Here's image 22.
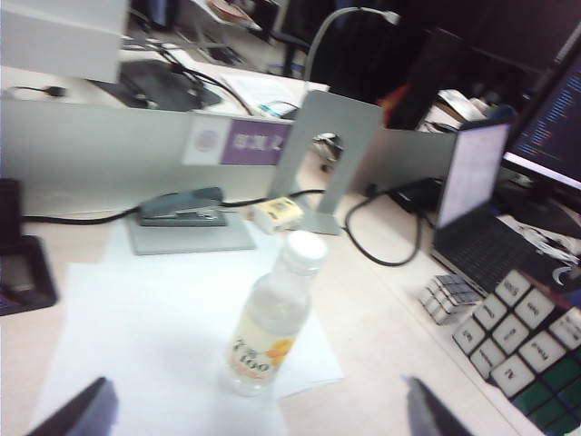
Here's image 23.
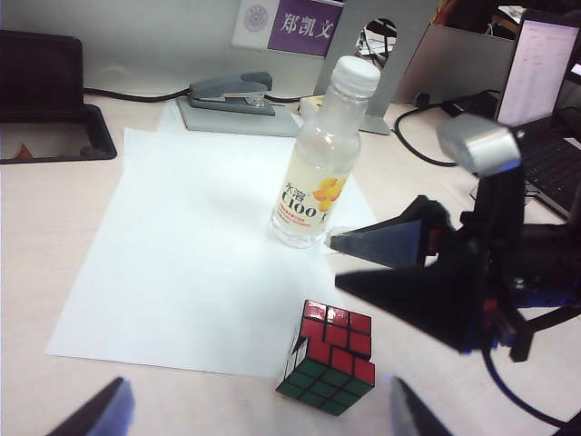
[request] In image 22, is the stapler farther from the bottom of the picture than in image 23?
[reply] no
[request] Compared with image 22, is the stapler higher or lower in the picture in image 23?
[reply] higher
